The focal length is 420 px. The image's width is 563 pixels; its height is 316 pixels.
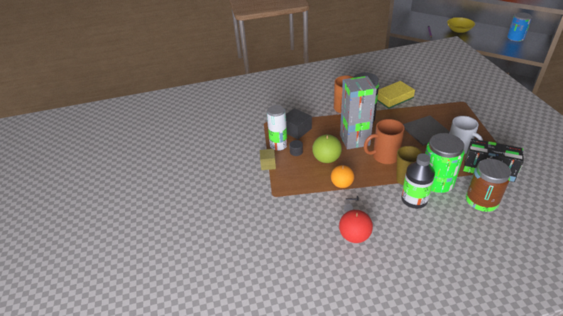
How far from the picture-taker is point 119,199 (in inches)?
44.95

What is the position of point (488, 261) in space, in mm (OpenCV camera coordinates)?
(461, 230, 936)

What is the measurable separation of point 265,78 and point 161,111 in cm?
40.3

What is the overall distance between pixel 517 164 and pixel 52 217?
121.4 centimetres

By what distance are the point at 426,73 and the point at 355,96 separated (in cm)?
55.5

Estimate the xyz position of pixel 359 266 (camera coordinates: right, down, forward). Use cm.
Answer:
(17.6, 24.5, 94.3)

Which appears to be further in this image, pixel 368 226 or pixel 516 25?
pixel 516 25

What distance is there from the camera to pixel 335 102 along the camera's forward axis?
1.377 metres

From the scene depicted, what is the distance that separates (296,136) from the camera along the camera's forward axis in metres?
1.288

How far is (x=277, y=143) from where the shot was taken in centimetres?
123.5

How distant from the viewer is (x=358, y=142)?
123.4 cm

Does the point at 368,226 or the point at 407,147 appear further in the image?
the point at 407,147

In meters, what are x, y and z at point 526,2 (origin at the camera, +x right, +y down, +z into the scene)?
(0.995, -0.633, 1.702)

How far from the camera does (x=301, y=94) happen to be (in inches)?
58.17

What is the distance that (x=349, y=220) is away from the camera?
0.957 metres

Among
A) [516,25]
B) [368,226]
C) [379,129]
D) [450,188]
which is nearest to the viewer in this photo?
[368,226]

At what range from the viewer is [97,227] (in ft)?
3.519

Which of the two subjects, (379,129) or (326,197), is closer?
(326,197)

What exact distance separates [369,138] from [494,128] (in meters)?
0.431

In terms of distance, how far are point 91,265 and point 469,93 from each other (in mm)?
1261

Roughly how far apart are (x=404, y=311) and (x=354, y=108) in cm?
53.8

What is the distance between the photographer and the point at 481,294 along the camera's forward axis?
87.7 centimetres

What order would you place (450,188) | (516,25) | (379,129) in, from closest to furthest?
(450,188), (379,129), (516,25)
